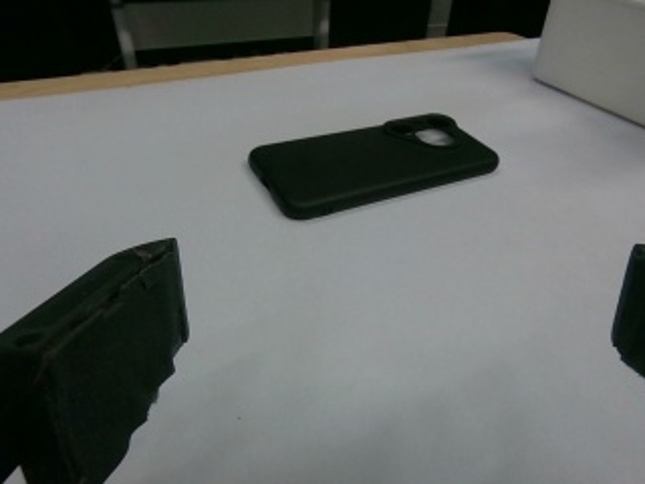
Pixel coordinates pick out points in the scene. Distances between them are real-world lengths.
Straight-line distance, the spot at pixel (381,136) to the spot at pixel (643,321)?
around 10.1 inches

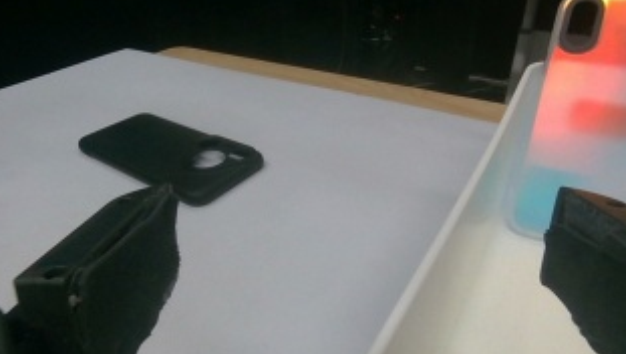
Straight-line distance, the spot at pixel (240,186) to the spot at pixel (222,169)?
around 0.7 inches

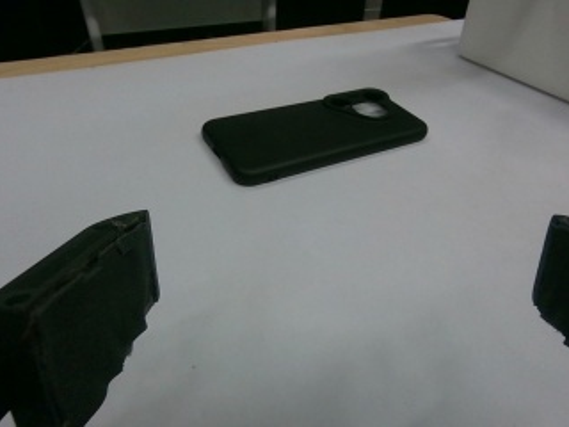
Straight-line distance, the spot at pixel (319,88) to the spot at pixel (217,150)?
around 5.9 inches

